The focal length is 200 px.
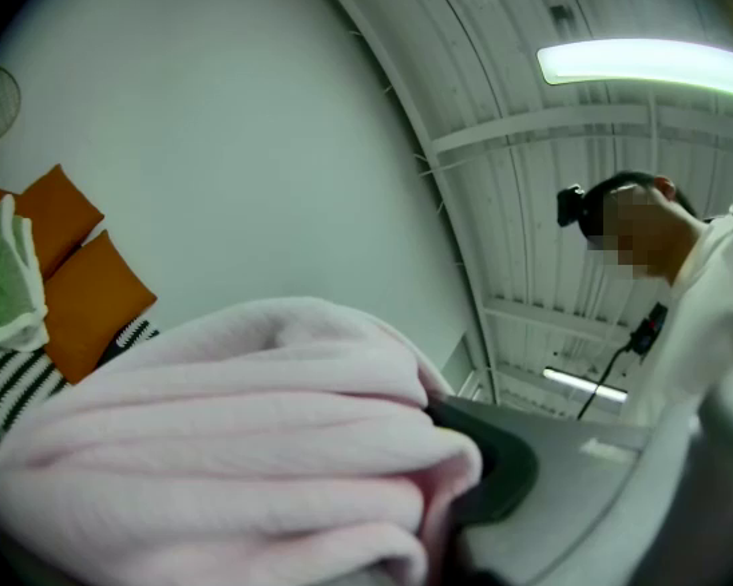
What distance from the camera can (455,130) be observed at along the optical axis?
4.506 ft

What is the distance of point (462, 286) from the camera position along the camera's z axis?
99.38 inches

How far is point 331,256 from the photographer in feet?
4.502

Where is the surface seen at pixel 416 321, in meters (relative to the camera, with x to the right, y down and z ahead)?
(0.524, 0.302, 2.050)

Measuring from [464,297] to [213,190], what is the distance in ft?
9.415

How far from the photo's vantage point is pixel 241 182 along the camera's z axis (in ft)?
3.163

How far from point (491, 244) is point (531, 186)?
0.810 meters

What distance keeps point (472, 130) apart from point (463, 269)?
5.585 feet

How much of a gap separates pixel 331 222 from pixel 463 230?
1.403 meters

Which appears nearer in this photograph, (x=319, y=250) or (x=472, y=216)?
(x=319, y=250)

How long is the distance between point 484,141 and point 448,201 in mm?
638

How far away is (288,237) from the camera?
3.882ft

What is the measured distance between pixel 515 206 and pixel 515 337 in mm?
2322

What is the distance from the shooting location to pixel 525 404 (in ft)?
13.831

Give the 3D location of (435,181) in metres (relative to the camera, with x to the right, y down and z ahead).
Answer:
(0.696, -1.166, 1.867)

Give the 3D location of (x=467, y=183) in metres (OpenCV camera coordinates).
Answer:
(0.971, -1.082, 1.701)

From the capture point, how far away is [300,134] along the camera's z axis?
1.084 metres

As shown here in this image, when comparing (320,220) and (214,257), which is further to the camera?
(320,220)

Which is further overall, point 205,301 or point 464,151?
point 464,151

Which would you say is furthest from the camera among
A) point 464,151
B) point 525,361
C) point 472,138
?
point 525,361

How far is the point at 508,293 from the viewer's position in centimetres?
231.3

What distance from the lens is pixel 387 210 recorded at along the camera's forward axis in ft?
5.197

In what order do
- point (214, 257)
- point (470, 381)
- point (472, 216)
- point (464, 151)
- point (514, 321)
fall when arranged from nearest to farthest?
point (214, 257) → point (464, 151) → point (472, 216) → point (514, 321) → point (470, 381)
